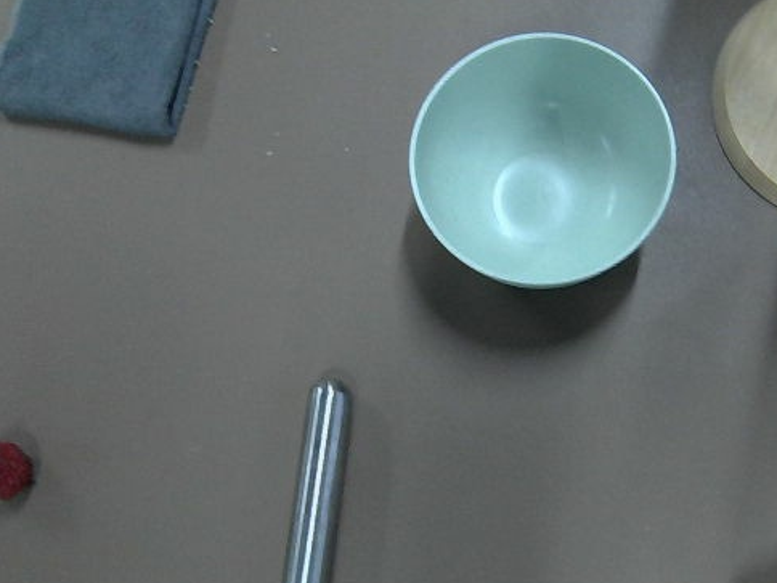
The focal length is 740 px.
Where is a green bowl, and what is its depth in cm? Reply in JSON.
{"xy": [543, 138], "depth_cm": 42.5}
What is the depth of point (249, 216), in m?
0.440
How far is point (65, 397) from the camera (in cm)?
43.0
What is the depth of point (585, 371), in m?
0.411
